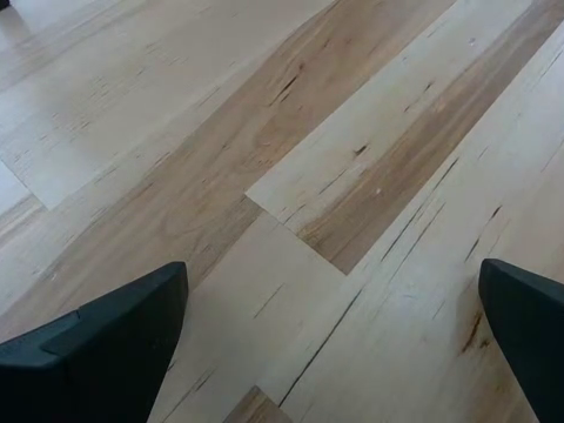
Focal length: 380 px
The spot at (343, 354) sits 10.6 cm from the camera.
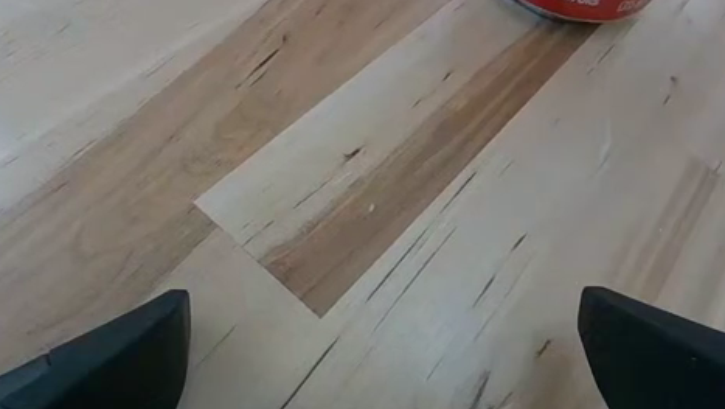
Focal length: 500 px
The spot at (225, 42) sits 15.8 cm from the camera.
